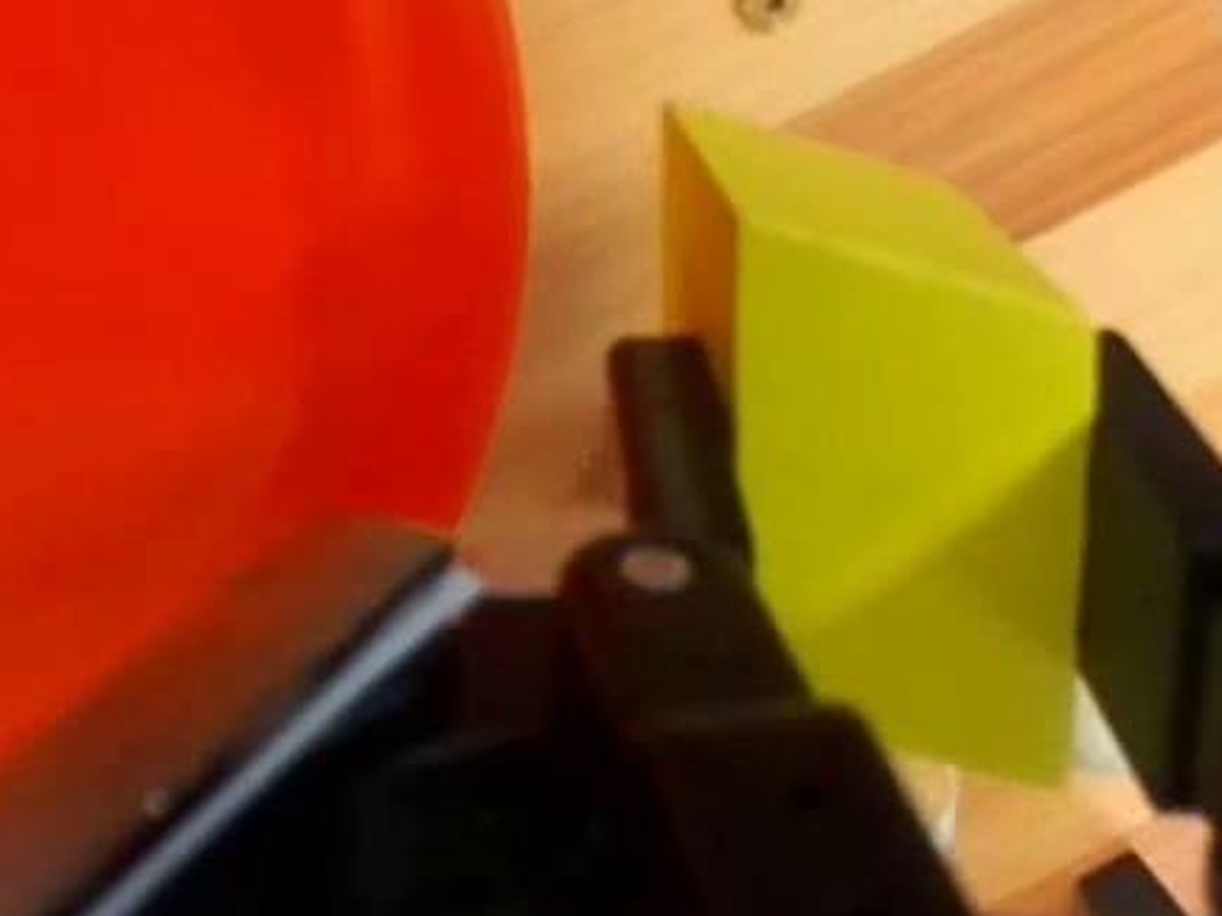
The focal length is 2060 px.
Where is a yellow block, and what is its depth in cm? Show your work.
Position in the image: (905, 355)
Edge pixels: (737, 445), (1085, 445)
Size in pixels = 1085 − 737 = 348 px
Real size ≈ 2.7 cm
Distance = focal length × real size / size in pixels = 2060 × 2.7 / 348 = 16.0 cm
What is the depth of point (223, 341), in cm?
23.8
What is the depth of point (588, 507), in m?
0.249
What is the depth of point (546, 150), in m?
0.236
